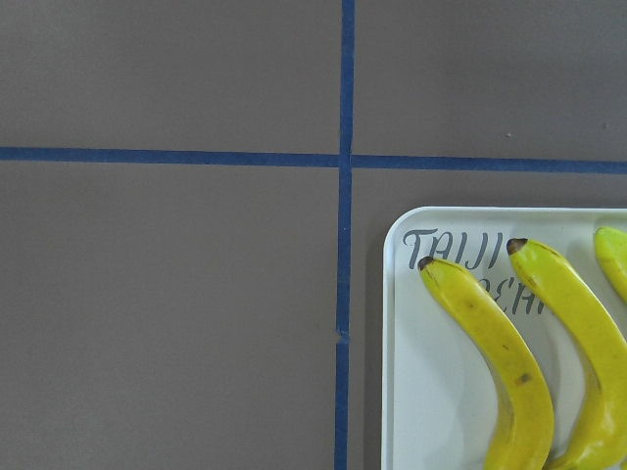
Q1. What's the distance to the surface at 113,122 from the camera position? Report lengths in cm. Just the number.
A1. 34.0

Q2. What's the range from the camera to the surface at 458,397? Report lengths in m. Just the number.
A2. 0.356

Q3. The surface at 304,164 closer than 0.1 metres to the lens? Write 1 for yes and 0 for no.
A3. 0

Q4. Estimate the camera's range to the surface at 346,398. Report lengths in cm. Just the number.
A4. 35.4

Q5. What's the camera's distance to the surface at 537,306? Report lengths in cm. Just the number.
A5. 36.0

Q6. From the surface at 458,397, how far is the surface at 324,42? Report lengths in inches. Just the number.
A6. 11.5

